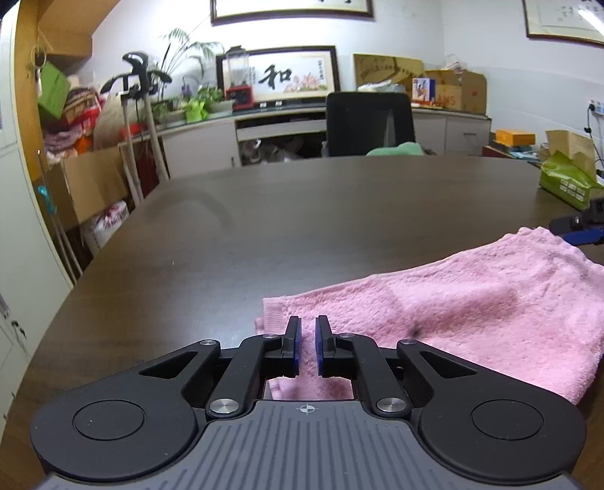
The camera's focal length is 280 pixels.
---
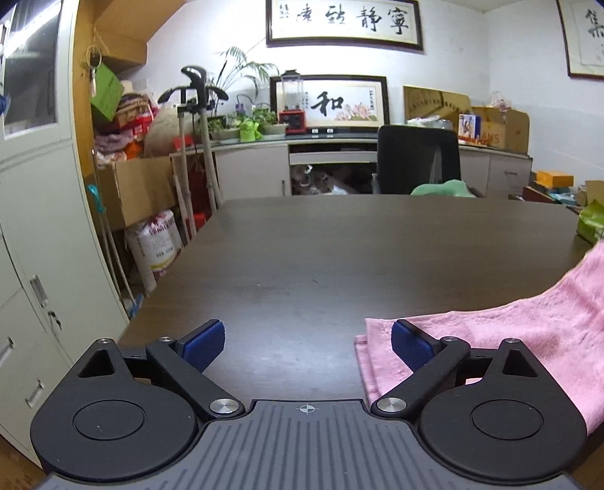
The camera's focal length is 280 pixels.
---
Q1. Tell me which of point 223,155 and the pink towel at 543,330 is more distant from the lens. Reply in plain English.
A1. I'd go with point 223,155.

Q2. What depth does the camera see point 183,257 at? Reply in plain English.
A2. That's 375 millimetres.

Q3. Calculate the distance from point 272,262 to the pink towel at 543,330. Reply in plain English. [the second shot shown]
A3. Around 306 millimetres.

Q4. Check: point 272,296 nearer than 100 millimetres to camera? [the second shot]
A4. no

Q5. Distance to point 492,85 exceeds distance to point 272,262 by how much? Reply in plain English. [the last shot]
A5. I'd say 1312 millimetres.

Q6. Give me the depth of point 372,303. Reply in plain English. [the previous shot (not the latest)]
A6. That's 180 millimetres.

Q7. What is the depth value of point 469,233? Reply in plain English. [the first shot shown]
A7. That's 276 millimetres.

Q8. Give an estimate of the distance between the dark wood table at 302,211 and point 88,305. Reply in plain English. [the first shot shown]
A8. About 264 millimetres apart.

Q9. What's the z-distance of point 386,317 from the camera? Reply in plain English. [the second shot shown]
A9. Approximately 243 millimetres.

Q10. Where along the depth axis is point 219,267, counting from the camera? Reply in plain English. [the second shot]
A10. Maybe 343 millimetres.

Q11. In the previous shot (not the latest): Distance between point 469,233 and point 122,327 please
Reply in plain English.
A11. Straight line: 352 millimetres.

